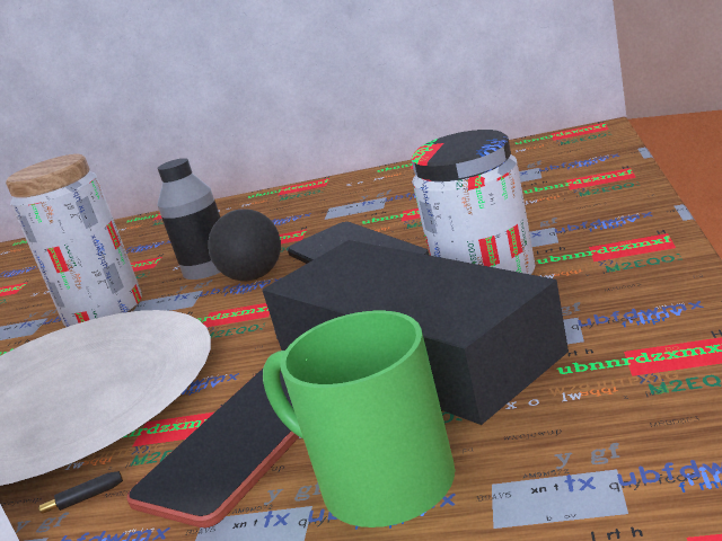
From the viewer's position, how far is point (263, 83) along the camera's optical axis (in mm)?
1061

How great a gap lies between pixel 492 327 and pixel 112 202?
0.80 m

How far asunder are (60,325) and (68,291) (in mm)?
66

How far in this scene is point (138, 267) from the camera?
89.1cm

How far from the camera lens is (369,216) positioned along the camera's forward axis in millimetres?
860

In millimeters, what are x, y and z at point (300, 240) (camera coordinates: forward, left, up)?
(822, 59, 29)

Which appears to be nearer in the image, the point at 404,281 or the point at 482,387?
the point at 482,387

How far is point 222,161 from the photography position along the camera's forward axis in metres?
1.11

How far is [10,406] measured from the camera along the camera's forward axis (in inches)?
25.81

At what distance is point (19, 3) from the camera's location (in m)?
1.05

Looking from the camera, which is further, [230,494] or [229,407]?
[229,407]

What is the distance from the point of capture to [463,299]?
523 mm

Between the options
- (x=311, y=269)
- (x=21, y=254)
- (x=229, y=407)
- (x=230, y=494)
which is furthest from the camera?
(x=21, y=254)

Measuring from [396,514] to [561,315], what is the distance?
17.5 centimetres

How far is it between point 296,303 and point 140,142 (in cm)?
61.2

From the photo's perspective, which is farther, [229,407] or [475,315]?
[229,407]

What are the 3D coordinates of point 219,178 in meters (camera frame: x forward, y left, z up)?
(1.123, 0.190, 0.123)

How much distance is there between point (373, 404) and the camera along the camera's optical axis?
0.40 metres

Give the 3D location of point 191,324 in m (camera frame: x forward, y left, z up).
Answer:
(0.689, 0.140, -0.044)

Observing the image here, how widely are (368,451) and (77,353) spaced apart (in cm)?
38.6

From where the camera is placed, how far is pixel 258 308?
0.72m

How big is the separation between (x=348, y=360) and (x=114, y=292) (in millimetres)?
358

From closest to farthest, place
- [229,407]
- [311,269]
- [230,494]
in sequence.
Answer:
[230,494] → [229,407] → [311,269]
